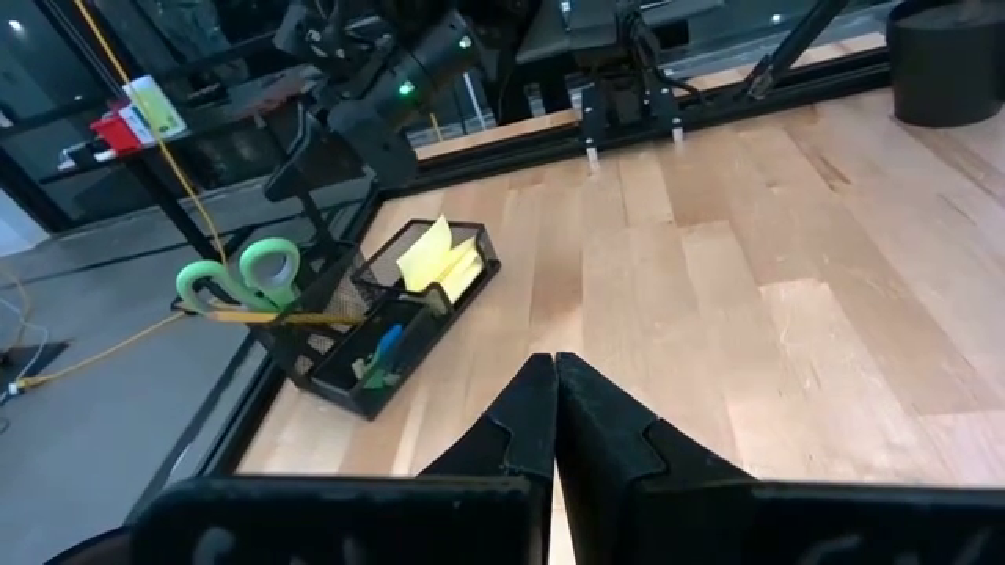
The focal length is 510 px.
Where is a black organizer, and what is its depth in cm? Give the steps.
Pixel: (354, 287)
Edges: (316, 244), (434, 342)
Size in pixels = √((434 − 316)² + (342 − 244)²) = 153 px
Real size ≈ 13.6 cm
Depth = focal length × real size / size in pixels = 510 × 13.6 / 153 = 45.3 cm
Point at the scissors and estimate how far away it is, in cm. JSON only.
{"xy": [267, 280], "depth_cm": 36.1}
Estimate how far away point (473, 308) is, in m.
0.487
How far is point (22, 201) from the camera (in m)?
3.878
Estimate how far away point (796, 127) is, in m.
0.566
